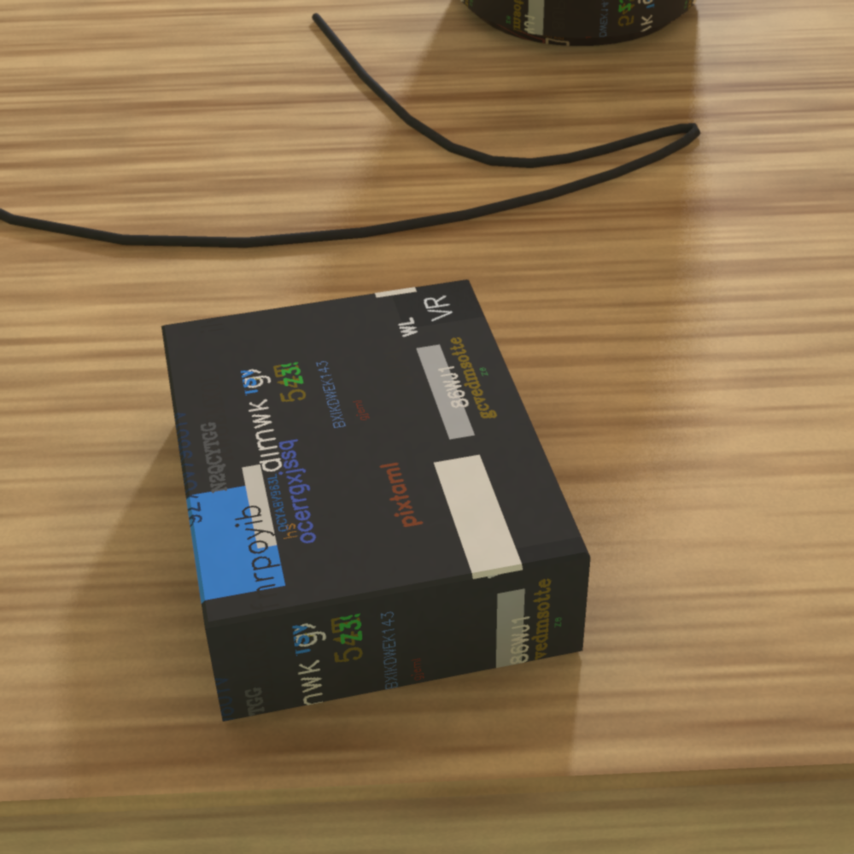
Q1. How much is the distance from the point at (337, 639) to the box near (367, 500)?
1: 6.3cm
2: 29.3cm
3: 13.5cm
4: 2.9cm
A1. 4

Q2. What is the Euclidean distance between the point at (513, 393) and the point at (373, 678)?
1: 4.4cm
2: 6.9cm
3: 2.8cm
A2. 2

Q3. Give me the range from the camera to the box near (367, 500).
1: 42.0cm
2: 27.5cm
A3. 2

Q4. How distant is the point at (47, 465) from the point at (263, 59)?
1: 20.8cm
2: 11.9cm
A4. 1

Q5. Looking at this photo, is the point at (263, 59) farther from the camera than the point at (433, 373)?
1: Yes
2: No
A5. 1

